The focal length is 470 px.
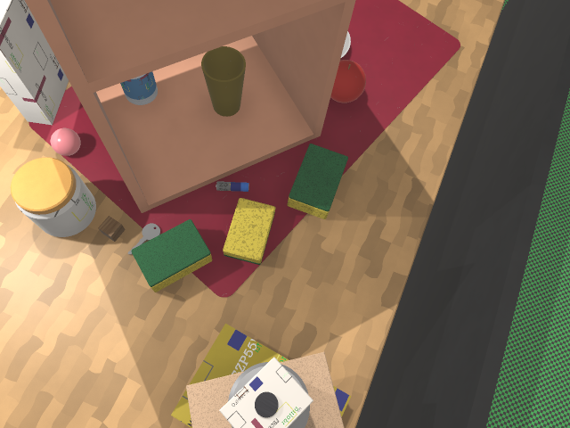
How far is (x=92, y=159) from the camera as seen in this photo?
756 millimetres

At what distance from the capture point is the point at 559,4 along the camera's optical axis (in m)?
0.90

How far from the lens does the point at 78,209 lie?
66.2 centimetres

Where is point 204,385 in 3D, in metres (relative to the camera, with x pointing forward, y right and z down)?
(0.553, -0.094, 0.200)

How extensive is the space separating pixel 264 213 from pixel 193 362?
234 mm

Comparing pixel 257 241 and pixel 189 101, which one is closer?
pixel 257 241

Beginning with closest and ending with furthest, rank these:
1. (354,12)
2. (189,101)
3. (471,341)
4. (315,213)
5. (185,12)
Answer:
(185,12) < (471,341) < (315,213) < (189,101) < (354,12)

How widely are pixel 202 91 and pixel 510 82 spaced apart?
0.66m

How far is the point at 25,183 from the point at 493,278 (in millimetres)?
639

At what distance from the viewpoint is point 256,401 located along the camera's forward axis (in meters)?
0.46

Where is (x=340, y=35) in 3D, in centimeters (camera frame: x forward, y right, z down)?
(58.0, 6.8, -21.9)

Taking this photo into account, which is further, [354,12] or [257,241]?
[354,12]

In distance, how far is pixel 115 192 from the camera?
29.02 inches

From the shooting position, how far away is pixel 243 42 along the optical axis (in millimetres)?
848

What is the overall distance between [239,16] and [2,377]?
0.55 meters

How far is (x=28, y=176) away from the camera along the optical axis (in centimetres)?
63.3

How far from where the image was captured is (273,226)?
0.73m
